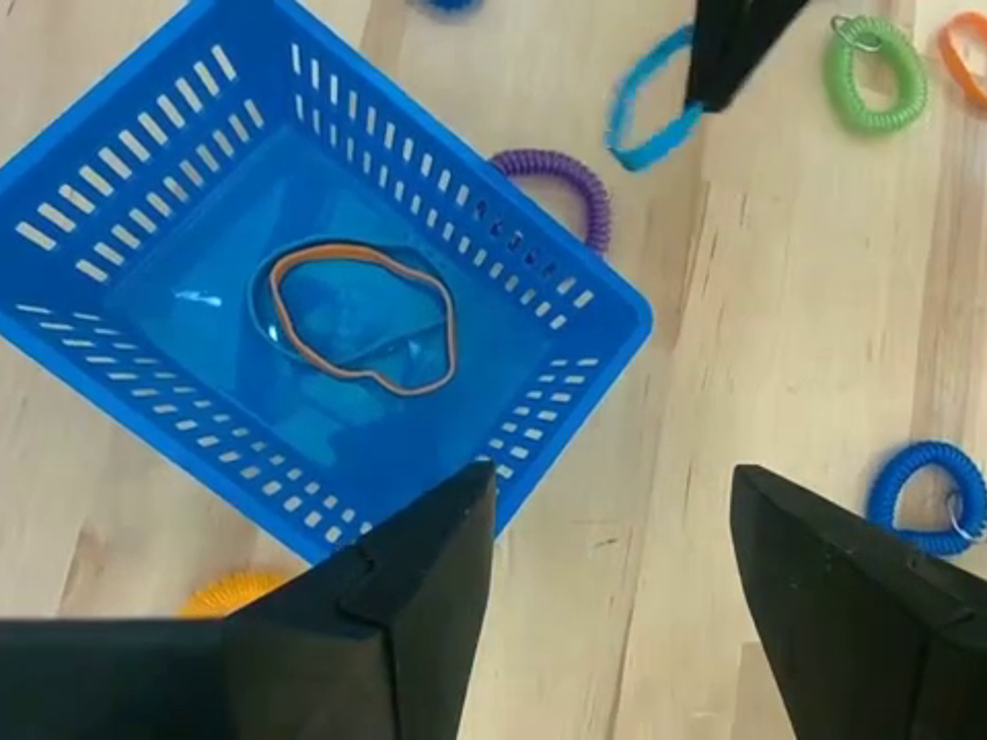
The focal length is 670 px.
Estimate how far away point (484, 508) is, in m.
0.088
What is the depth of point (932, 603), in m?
0.062
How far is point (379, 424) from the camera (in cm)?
22.8
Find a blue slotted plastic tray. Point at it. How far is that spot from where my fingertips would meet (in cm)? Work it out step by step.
Where the fingertips would meet: at (629, 486), depth ~ 10.9 cm
Blue slotted plastic tray: at (200, 227), depth ~ 22.1 cm
Forward = object depth - fingertip depth = 22.1 - 10.9 = 11.2 cm
Right of the fingertips ~ -13.2 cm
Down from the fingertips ~ -6.7 cm
Distance = sqrt(forward**2 + right**2 + down**2) = sqrt(11.2**2 + (-13.2)**2 + (-6.7)**2) = 18.6 cm
